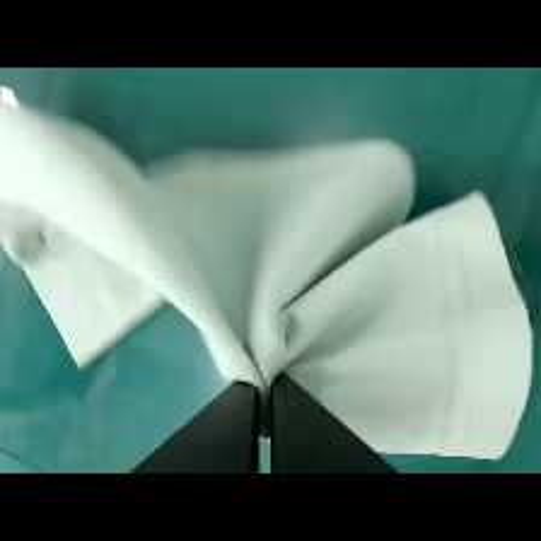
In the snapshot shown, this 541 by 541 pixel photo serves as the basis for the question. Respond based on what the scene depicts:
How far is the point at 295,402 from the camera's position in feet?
0.461

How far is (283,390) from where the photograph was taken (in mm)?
149
